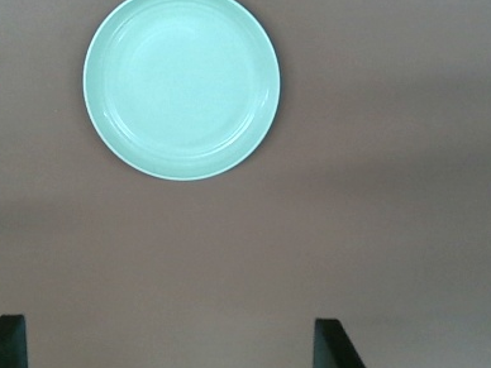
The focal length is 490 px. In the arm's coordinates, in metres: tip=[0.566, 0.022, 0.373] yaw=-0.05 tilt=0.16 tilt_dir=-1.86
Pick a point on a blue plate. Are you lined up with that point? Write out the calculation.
Blue plate: at (182, 70)
Spot straight below the gripper: (206, 115)
Gap right in the picture ≈ -0.023 m
Gap up in the picture ≈ 0.048 m
Picture right, in the arm's axes = (cos(yaw), sin(yaw)) = (cos(-0.05), sin(-0.05)) = (0.999, -0.050)
Picture up, in the arm's axes = (-sin(yaw), cos(yaw)) = (0.050, 0.999)
Move = gap right × picture right + gap up × picture up = -0.023 × (0.999, -0.050) + 0.048 × (0.050, 0.999) = (-0.021, 0.049) m
Goal = tip + move = (0.566, 0.022) + (-0.021, 0.049) = (0.545, 0.071) m
Length of the move = √((-0.021)² + 0.049²) = 0.053 m
Lined up (within 0.02 m)? 0.053 ≥ 0.02, so no
